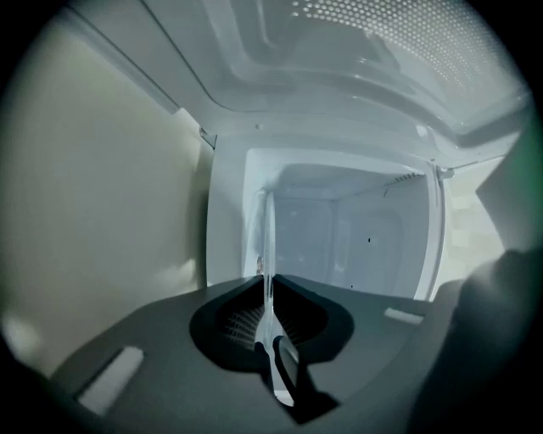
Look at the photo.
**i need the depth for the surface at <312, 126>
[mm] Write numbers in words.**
Eighty-nine millimetres.

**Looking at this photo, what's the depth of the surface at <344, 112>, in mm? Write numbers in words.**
Sixty-eight millimetres.

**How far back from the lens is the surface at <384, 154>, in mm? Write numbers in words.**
Ninety-five millimetres.

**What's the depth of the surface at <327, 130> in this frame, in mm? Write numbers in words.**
Ninety millimetres.

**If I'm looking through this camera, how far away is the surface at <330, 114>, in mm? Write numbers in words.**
Seventy-four millimetres.

